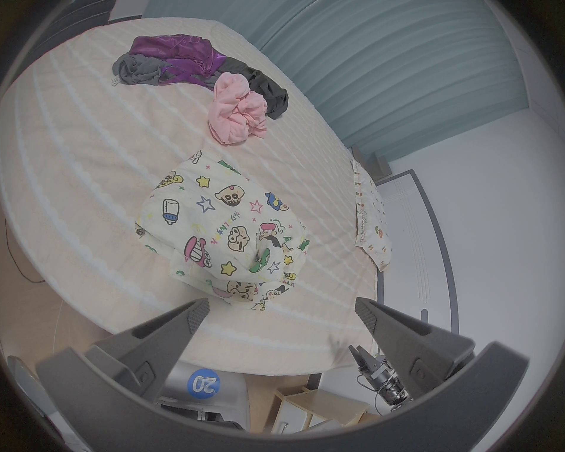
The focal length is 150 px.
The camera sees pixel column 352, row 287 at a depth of 570 millimeters.
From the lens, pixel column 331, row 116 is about 1221 millimeters away.
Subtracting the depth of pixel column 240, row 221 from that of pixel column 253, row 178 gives 96 millimeters.
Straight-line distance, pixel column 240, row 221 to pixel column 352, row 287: 540 millimeters.
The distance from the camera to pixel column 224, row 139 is 303 millimeters.
